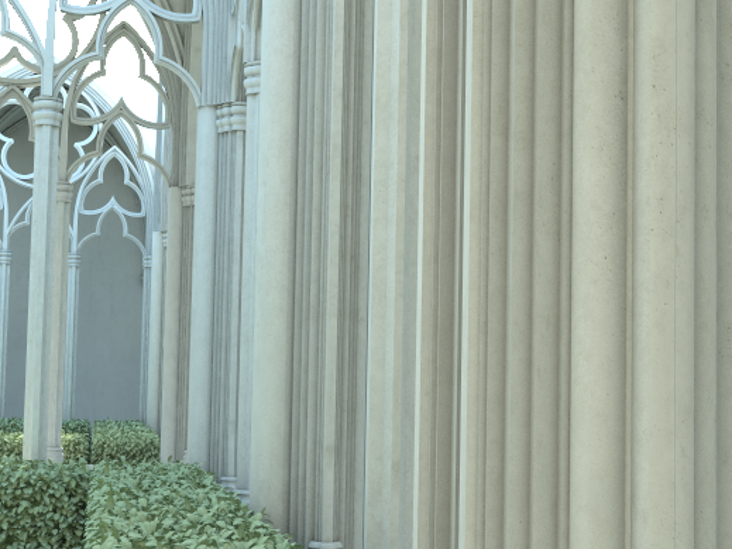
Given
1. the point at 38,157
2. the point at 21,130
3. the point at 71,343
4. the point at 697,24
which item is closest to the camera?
the point at 697,24

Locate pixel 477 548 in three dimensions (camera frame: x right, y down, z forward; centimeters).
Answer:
(24, 60, 273)

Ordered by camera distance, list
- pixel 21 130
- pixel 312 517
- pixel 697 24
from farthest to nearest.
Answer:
pixel 21 130
pixel 312 517
pixel 697 24

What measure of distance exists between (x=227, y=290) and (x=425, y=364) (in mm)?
7856

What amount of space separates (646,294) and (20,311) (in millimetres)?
26175

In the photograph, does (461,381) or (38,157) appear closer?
(461,381)

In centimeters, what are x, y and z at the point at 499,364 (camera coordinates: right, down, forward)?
(30, 20, 276)

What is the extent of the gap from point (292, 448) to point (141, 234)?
22.3m

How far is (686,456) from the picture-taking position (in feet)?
8.39

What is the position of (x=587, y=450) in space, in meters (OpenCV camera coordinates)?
(0.46, 0.37, 2.62)

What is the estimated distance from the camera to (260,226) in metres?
6.58

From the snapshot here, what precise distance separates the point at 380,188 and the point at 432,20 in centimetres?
180

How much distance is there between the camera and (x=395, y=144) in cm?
500

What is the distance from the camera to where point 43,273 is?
10768 mm

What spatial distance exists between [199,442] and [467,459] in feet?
27.4

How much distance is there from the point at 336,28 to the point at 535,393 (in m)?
4.09

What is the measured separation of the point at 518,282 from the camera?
9.00 ft

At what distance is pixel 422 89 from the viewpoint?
3276mm

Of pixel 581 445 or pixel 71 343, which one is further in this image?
pixel 71 343

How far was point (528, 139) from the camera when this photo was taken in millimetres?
2775

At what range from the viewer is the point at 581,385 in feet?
8.68

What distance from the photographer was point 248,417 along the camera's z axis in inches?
370

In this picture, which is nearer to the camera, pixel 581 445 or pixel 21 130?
pixel 581 445
